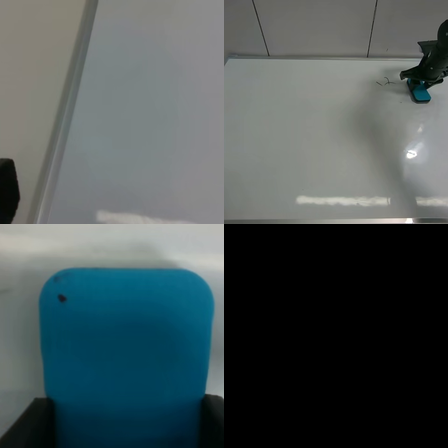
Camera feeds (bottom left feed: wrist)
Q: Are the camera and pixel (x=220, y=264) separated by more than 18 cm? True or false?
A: False
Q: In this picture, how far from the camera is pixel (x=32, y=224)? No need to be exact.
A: Its depth is about 12 cm.
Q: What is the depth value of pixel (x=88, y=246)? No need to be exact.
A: Around 12 cm.
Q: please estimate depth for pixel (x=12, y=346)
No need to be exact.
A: 12 cm or so.
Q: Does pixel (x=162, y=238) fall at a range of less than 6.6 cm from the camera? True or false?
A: False
